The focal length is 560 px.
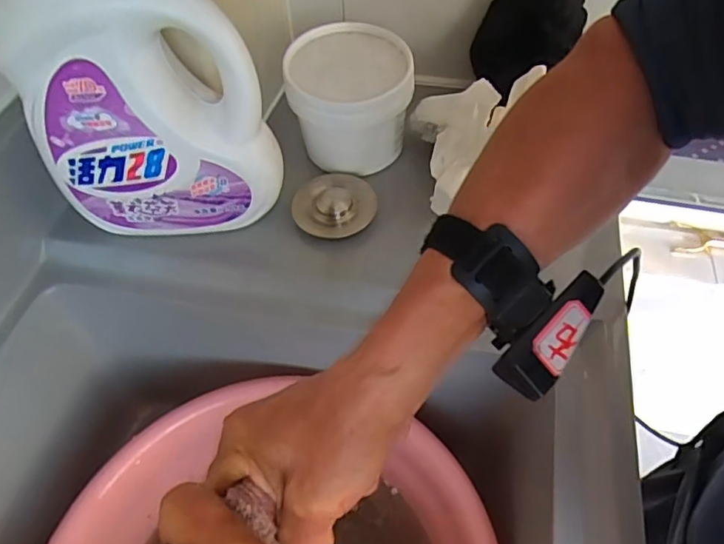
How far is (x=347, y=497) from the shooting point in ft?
0.819

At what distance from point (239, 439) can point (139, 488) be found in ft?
1.046

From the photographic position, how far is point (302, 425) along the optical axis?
0.261m

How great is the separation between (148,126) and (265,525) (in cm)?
32.8

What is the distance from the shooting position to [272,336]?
0.542 m

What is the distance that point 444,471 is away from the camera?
500 millimetres

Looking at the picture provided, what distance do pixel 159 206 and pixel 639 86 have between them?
0.414 m

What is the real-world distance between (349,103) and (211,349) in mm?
283

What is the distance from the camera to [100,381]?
2.053ft

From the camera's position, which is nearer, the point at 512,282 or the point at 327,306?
the point at 512,282

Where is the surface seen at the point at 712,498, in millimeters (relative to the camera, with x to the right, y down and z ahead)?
(236, 152, 365)

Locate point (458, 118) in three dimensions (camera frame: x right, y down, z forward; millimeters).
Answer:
(90, -142, 508)

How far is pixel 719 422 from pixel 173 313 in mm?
501

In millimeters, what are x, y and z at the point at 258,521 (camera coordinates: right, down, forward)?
(-47, 113, 257)

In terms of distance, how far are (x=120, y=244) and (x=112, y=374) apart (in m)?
0.155

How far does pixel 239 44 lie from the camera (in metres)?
0.434

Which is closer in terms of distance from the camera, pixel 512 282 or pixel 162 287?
pixel 512 282

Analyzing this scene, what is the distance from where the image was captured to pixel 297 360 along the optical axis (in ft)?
1.838

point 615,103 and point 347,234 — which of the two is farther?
point 347,234

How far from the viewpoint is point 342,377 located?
0.269m

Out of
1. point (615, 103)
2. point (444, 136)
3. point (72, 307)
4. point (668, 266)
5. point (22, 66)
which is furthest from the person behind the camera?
point (668, 266)

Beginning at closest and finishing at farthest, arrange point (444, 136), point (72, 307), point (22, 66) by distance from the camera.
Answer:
point (22, 66) < point (444, 136) < point (72, 307)

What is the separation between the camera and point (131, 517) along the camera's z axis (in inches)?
20.56
